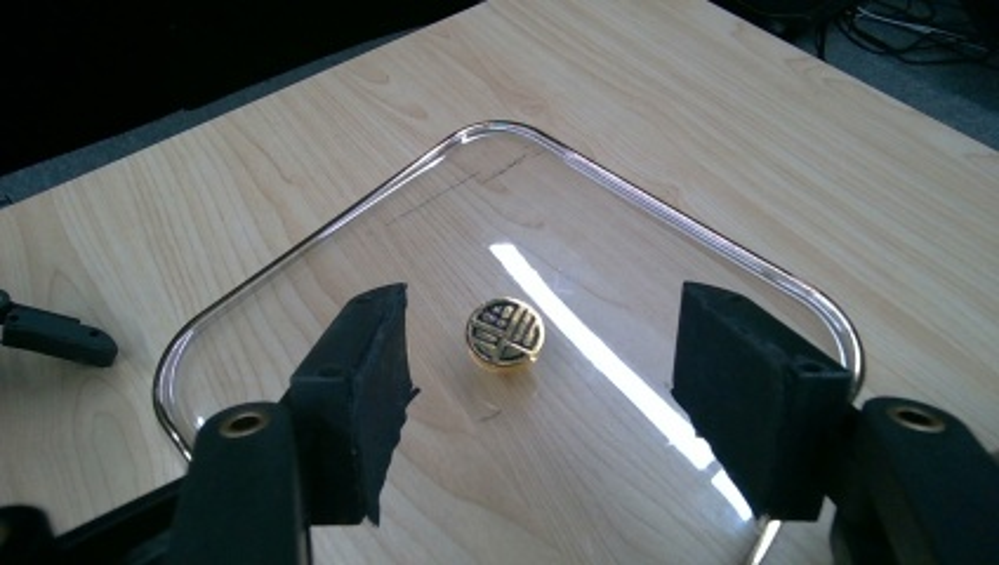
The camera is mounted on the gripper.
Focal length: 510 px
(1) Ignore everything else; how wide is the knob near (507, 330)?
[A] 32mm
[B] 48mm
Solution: [A]
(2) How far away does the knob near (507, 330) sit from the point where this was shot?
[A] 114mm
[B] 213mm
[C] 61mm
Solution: [B]
